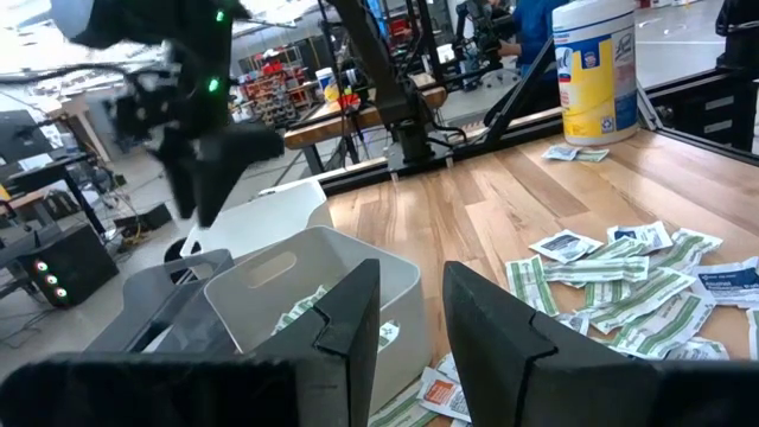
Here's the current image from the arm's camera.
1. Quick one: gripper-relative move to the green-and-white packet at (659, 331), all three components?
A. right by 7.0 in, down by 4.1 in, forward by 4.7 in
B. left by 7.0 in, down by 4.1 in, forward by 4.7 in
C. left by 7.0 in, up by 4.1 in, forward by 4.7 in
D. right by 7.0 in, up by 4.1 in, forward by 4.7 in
A
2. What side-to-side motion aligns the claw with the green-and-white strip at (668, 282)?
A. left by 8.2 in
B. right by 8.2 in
B
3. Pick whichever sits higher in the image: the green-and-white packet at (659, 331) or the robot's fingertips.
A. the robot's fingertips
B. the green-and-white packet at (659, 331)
A
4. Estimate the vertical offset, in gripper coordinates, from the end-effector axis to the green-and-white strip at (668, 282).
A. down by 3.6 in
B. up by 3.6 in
A
